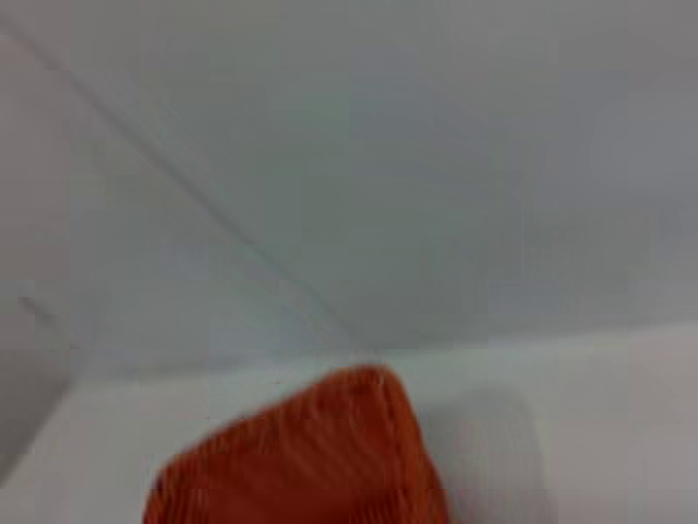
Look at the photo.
How far does the camera sit from pixel (552, 44)? Answer in cm.
Answer:
25.8 centimeters
